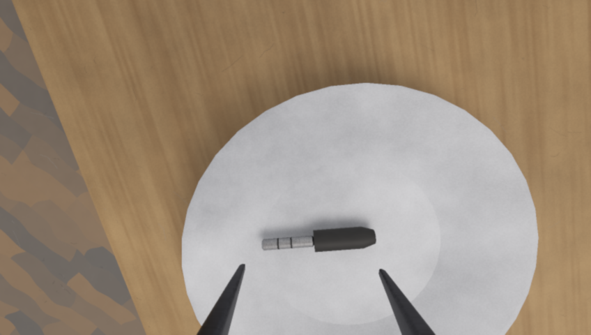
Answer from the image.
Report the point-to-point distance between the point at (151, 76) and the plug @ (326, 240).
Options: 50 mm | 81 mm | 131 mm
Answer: 131 mm
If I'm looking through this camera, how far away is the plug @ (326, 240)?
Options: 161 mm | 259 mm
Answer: 161 mm
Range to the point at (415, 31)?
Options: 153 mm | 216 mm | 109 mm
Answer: 153 mm
